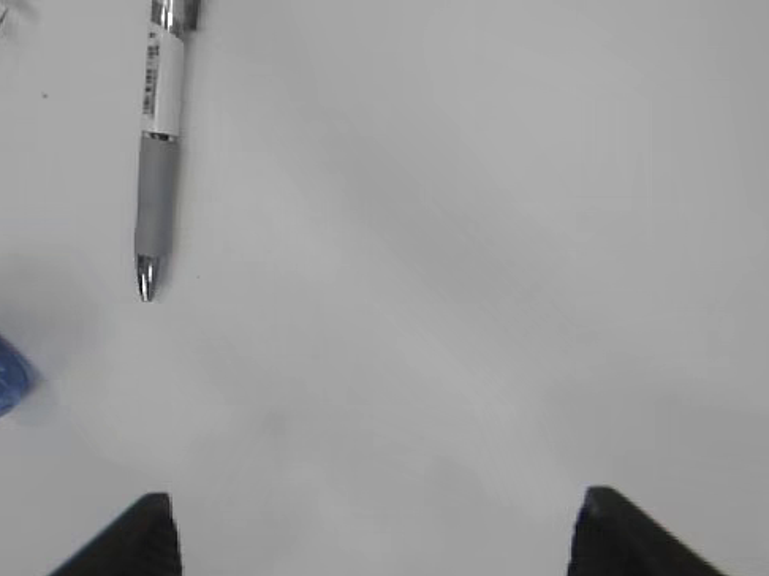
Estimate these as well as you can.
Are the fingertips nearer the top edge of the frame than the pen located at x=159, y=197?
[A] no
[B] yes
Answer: [A] no
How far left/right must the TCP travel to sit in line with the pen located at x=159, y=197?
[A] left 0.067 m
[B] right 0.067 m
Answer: [A] left 0.067 m
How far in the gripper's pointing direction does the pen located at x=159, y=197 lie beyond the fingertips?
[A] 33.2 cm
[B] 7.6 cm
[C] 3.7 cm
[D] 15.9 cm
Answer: [D] 15.9 cm
